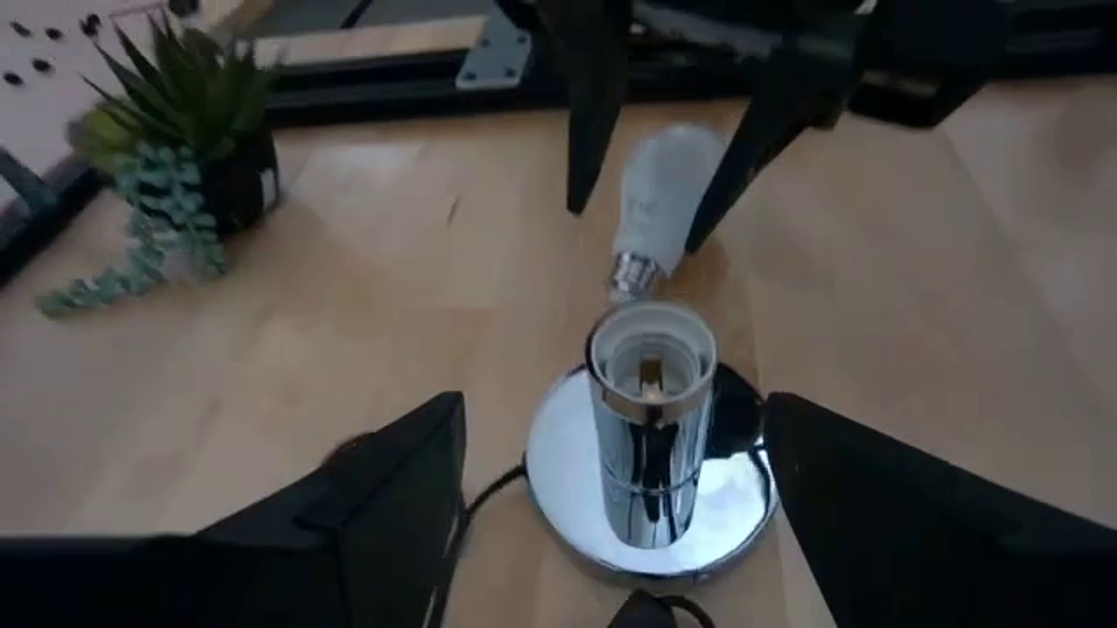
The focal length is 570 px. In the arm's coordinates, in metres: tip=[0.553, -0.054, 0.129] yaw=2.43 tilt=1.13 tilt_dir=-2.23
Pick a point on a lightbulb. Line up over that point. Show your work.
Lightbulb: at (676, 156)
Where the gripper would land: (629, 603)
Gap right in the image ≈ 0.036 m
Gap up in the image ≈ 0.165 m
Image right, in the arm's axes = (cos(yaw), sin(yaw)) = (cos(2.43), sin(2.43)) = (-0.757, 0.653)
Image up, in the arm's axes = (-sin(yaw), cos(yaw)) = (-0.653, -0.757)
Move = gap right × image right + gap up × image up = 0.036 × (-0.757, 0.653) + 0.165 × (-0.653, -0.757) = (-0.135, -0.101) m
Goal = tip + move = (0.553, -0.054) + (-0.135, -0.101) = (0.418, -0.155) m
Distance to move = √((-0.135)² + (-0.101)²) = 0.169 m
Lined up before moving (within 0.02 m)? 0.169 ≥ 0.02, so no
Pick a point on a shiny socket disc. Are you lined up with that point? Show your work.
Shiny socket disc: at (735, 505)
Where the gripper would land: (629, 603)
Gap right in the image ≈ 0.039 m
Gap up in the image ≈ 0.030 m
Image right, in the arm's axes = (cos(yaw), sin(yaw)) = (cos(2.43), sin(2.43)) = (-0.757, 0.653)
Image up, in the arm's axes = (-sin(yaw), cos(yaw)) = (-0.653, -0.757)
Move = gap right × image right + gap up × image up = 0.039 × (-0.757, 0.653) + 0.030 × (-0.653, -0.757) = (-0.049, 0.003) m
Goal = tip + move = (0.553, -0.054) + (-0.049, 0.003) = (0.504, -0.051) m
Distance to move = √((-0.049)² + 0.003²) = 0.049 m
Lined up (within 0.02 m)? 0.049 ≥ 0.02, so no
